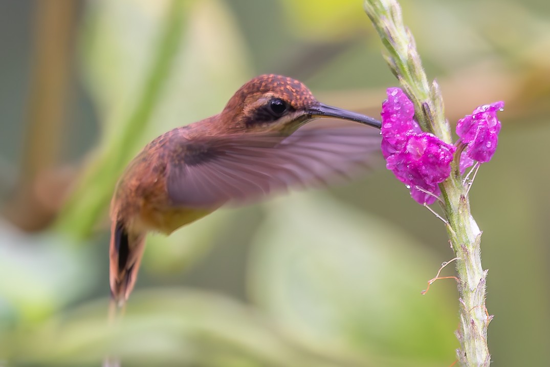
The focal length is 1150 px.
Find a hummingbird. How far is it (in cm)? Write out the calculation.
Position in the image: (231, 165)
Opposite edges: (111, 225), (369, 117)
Size in the image = sqrt((369 - 111)**2 + (225 - 117)**2) = 280 px
Real size ~ 5.8 cm
Distance from the camera = focal length * real size / size in the image = 1150 * 5.8 / 280 = 23.8 cm
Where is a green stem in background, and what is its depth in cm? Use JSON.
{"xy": [156, 76], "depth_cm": 30.6}
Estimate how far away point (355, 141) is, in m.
0.242
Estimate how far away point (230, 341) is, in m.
0.303
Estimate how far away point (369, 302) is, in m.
0.387
